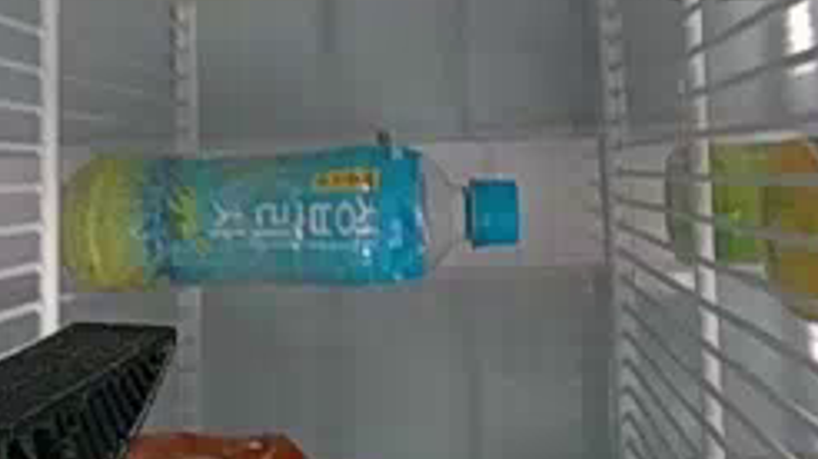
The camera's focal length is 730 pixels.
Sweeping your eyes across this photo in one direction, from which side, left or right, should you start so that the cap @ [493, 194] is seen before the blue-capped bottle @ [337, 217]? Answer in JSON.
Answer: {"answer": "right"}
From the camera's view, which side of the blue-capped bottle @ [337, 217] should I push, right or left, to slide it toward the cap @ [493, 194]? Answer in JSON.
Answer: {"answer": "left"}
